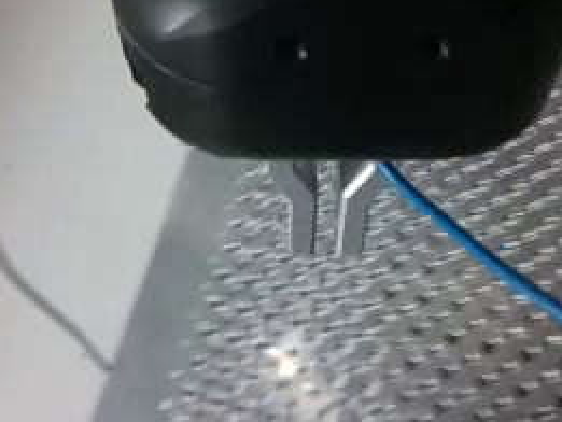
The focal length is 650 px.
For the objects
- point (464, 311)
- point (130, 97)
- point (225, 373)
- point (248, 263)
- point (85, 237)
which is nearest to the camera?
point (464, 311)

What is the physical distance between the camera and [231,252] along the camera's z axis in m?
0.442

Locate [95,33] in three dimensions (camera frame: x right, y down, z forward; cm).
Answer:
(-16.8, -16.1, 59.6)

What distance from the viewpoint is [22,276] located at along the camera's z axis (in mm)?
488

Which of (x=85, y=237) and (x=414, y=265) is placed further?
(x=85, y=237)

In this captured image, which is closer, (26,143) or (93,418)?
(93,418)

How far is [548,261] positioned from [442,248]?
2.33 inches

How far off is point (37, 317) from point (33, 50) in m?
0.274

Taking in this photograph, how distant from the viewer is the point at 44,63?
0.599 m

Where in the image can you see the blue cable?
[541,300]

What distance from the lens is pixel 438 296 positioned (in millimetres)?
388

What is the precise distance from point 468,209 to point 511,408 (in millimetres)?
120

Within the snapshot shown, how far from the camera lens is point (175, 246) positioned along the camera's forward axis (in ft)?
1.504

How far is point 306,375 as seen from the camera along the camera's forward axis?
39.0 centimetres

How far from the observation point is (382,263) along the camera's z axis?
0.407 meters

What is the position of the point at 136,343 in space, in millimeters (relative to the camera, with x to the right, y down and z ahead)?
(-96, 88, 433)

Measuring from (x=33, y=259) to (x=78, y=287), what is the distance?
5.2 cm

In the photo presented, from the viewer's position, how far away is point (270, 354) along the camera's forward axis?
40.2 cm
